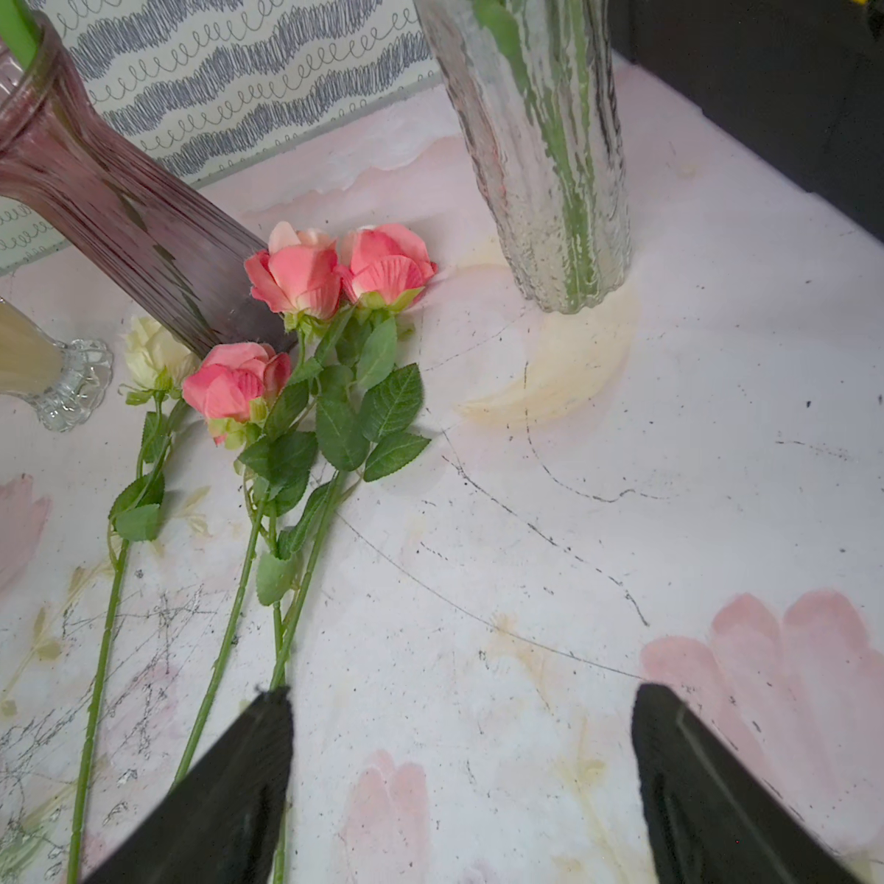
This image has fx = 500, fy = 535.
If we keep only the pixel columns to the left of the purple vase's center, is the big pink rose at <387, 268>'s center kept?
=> no
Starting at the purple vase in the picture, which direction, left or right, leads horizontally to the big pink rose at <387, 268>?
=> right
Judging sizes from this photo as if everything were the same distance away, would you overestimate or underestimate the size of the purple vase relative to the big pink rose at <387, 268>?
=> overestimate
